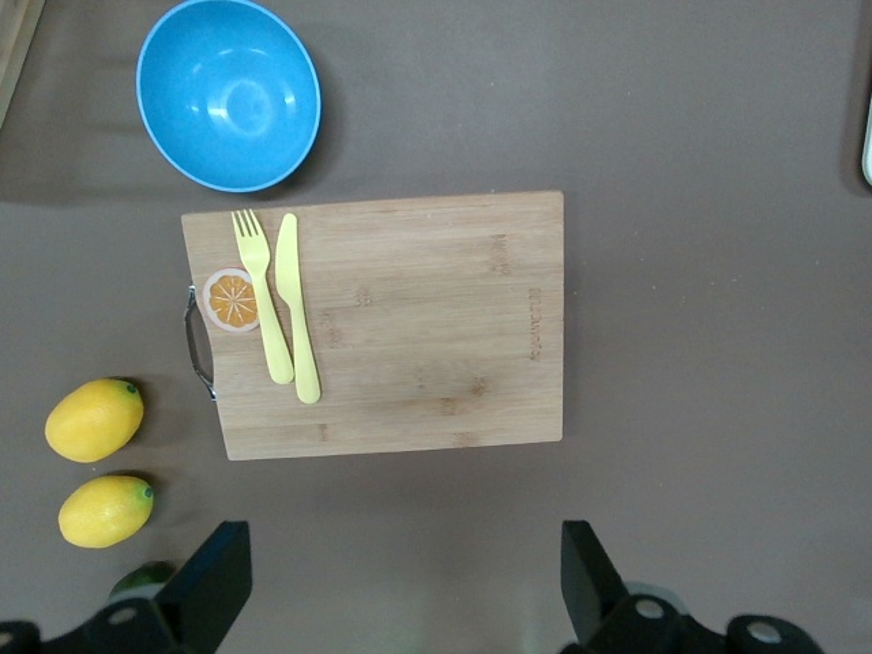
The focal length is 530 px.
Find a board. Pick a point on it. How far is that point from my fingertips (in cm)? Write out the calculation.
Where the fingertips would meet: at (407, 532), depth: about 16.4 cm
Board: at (409, 319), depth: about 47.8 cm
Ahead = object depth - fingertip depth = 47.8 - 16.4 = 31.4 cm
Right of the fingertips: about -1.8 cm
Down from the fingertips: about -7.4 cm
Straight-line distance = sqrt(ahead^2 + right^2 + down^2) = sqrt(31.4^2 + (-1.8)^2 + (-7.4)^2) = 32.3 cm
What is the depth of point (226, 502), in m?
0.542
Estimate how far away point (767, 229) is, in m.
0.477
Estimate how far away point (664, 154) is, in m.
0.456
